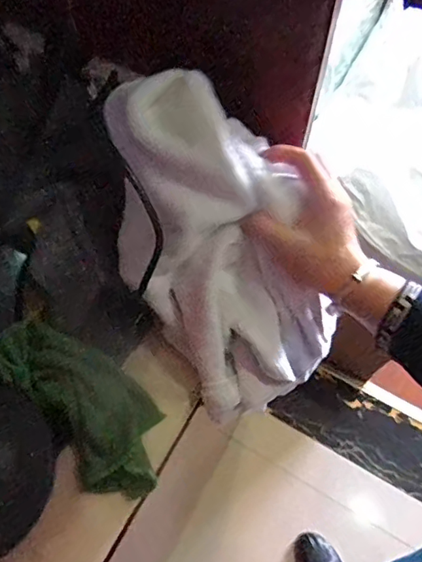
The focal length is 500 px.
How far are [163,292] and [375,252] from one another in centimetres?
60.3

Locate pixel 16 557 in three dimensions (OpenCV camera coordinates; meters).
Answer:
(-0.163, 0.230, 0.424)

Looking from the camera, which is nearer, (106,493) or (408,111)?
(106,493)

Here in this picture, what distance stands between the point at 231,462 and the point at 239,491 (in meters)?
0.07

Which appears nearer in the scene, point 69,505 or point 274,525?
point 69,505

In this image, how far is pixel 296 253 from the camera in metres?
0.43

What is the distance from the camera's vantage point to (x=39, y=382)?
455 mm

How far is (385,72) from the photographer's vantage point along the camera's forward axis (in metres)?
1.00

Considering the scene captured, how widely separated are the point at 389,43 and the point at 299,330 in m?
0.79

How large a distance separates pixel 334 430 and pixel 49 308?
3.239 feet

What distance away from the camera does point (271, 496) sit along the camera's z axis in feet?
4.00

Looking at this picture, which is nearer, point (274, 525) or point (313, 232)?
point (313, 232)

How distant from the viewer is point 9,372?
449 millimetres

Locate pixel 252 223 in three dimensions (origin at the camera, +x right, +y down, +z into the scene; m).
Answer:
(0.035, -0.049, 0.427)

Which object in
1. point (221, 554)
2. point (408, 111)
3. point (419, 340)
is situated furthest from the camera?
point (221, 554)

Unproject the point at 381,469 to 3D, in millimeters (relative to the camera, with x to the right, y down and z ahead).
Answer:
(405, 449, 1235)

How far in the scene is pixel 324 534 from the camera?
1175mm

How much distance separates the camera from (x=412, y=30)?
1029 mm

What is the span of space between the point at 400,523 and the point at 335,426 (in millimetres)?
244

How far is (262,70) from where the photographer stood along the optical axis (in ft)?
1.46

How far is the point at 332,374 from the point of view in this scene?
1.31 meters

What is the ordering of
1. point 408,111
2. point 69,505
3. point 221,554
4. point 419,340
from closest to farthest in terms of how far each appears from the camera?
1. point 419,340
2. point 69,505
3. point 408,111
4. point 221,554

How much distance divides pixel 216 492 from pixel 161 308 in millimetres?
910
